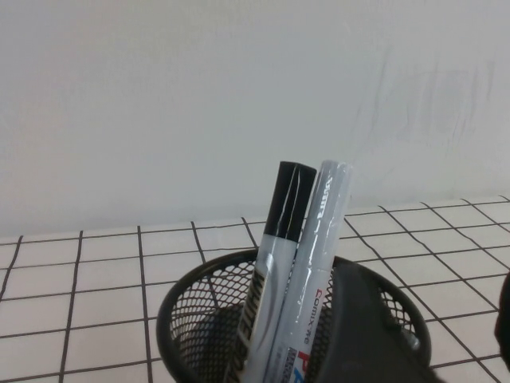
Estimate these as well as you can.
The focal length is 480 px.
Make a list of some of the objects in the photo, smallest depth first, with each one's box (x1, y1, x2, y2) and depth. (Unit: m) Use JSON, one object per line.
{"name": "white marker pen", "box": [224, 162, 316, 383], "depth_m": 0.181}
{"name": "white marker pen", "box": [264, 160, 351, 383], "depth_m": 0.183}

